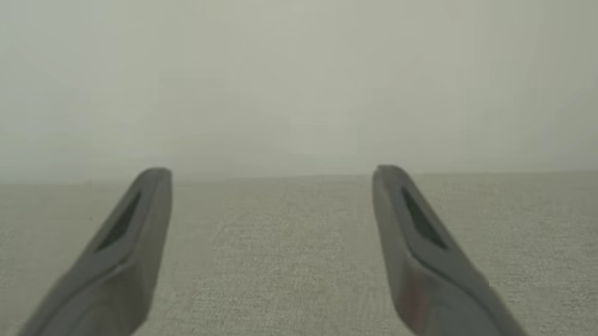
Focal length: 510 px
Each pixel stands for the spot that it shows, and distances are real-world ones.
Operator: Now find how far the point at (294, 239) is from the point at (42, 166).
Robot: 0.475 m
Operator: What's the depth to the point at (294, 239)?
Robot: 0.359 m
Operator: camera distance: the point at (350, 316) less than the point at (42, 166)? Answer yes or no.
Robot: Yes
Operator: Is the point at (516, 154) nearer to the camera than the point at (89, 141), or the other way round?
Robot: The point at (516, 154)
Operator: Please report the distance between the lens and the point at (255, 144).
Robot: 0.612 m
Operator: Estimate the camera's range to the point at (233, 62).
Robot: 0.566 m
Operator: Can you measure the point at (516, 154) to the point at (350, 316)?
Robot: 0.359 m
